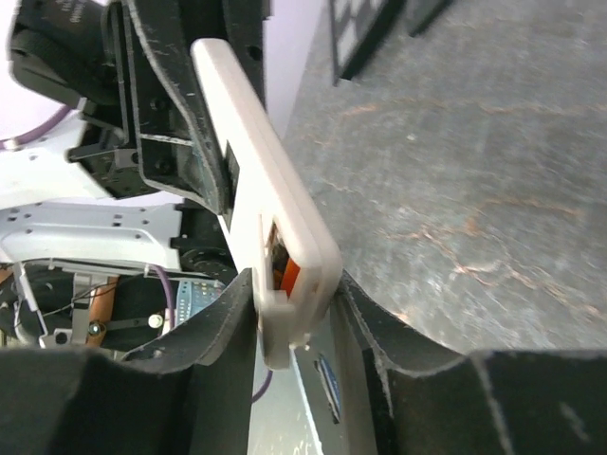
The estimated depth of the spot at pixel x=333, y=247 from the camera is one hundred thirteen millimetres.
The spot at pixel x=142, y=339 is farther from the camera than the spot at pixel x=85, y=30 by one thousand one hundred forty-seven millimetres.
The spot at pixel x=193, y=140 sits one hundred sixty-four millimetres from the camera.
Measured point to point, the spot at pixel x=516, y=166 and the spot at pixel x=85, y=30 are two hundred sixty-five millimetres apart.
